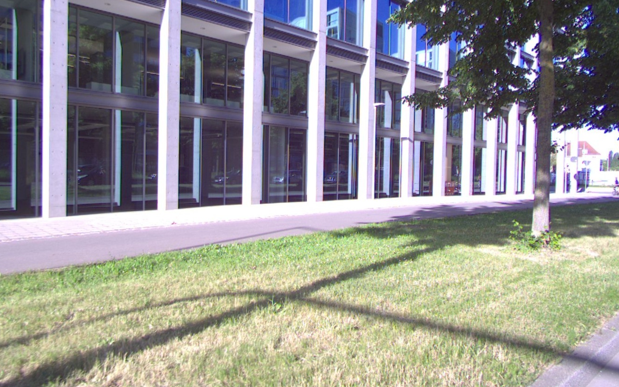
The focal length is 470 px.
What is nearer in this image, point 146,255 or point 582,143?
point 146,255

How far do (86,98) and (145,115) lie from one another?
2.32m

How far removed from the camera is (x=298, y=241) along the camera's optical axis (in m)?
9.71

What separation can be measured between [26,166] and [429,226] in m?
13.1

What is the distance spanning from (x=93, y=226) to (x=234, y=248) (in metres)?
4.34

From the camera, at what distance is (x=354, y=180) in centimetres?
2859

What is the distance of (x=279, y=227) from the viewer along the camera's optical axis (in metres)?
12.1

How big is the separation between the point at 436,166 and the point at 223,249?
22.6m

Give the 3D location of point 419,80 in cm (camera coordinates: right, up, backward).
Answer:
(642, 647, -2842)

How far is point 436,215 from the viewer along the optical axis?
52.5 feet

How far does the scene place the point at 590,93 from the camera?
16.6 meters

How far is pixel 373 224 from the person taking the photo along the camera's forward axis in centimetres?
1244

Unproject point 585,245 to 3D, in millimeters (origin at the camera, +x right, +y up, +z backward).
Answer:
(5327, -966, -9829)

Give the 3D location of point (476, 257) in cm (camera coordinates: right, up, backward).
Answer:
(270, -100, -804)

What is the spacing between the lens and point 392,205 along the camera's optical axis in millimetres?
19462

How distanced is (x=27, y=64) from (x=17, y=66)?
35 centimetres

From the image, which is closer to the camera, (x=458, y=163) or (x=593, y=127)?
(x=593, y=127)

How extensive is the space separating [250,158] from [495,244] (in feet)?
33.5

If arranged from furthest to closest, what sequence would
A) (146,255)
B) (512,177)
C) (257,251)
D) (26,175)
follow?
(512,177)
(26,175)
(257,251)
(146,255)

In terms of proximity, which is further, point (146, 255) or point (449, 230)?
point (449, 230)

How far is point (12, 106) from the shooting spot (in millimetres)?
14660

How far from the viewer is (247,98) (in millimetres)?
17888

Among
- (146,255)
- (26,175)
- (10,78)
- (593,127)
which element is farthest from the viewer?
(593,127)
